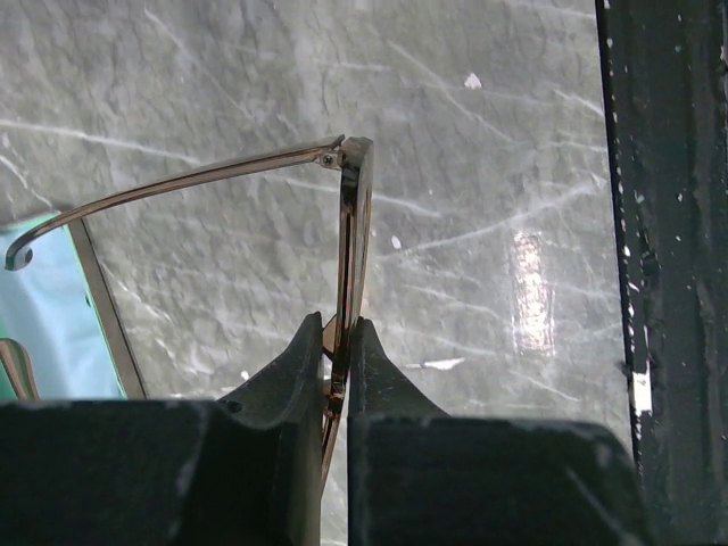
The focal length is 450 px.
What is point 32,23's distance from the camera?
286 millimetres

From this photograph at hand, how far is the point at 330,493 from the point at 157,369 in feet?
0.88

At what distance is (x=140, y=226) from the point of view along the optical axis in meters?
0.30

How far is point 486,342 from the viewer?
293 millimetres

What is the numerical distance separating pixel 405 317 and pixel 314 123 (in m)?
0.14

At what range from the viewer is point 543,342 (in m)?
0.29

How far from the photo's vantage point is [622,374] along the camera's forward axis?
28.7 centimetres

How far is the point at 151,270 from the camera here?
309 millimetres

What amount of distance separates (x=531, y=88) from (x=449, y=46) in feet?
0.18

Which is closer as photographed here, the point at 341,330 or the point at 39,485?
the point at 39,485

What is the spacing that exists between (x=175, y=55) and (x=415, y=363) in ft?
0.83

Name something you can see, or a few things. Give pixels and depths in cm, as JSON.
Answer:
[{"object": "sunglasses", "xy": [355, 228], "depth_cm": 14.0}]

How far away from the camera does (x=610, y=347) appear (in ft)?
0.93

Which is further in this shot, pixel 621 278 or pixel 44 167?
pixel 44 167

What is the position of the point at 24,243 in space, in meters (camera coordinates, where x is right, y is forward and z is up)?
(-0.232, 0.303, 0.022)

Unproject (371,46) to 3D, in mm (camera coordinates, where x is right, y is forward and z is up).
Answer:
(5, 267, 138)

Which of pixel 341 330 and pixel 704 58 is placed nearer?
pixel 341 330

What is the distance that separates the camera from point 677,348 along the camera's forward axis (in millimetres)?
278
